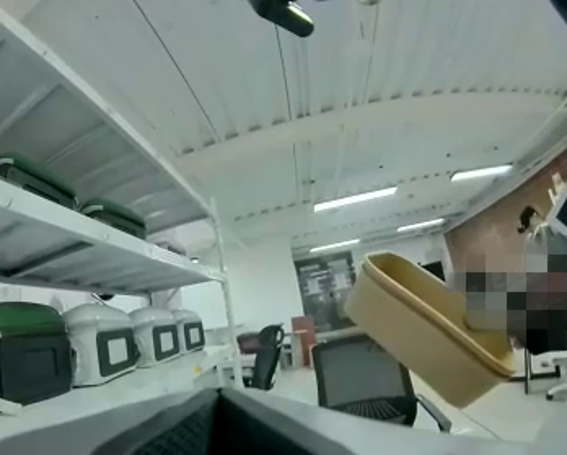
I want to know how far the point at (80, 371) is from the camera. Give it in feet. 1.5 ft
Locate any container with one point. (426, 330)
